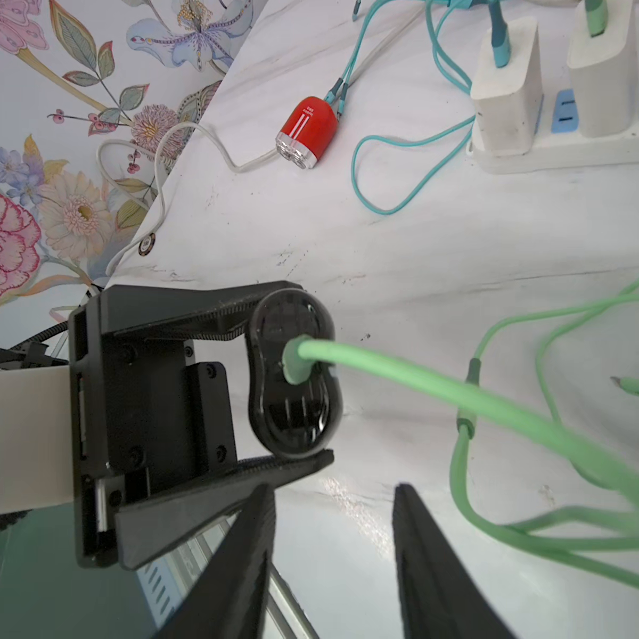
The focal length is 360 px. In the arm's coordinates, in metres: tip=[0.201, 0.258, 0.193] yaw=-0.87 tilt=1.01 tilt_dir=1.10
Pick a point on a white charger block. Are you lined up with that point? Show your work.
White charger block: at (506, 91)
Spot straight below the gripper: (481, 493)
Gap right in the image: about 0.066 m
Gap up in the image: about 0.206 m
Image right, in the arm's axes = (cos(yaw), sin(yaw)) = (cos(-0.87), sin(-0.87)) = (0.645, -0.764)
Image up, in the arm's axes = (-sin(yaw), cos(yaw)) = (0.764, 0.645)
Move = gap right * image right + gap up * image up = 0.066 * (0.645, -0.764) + 0.206 * (0.764, 0.645) = (0.200, 0.082) m
Target = tip + move = (0.201, 0.258) + (0.200, 0.082) = (0.401, 0.340) m
Distance to move = sqrt(0.200^2 + 0.082^2) = 0.216 m
Lined up (within 0.02 m)? 0.216 >= 0.02, so no
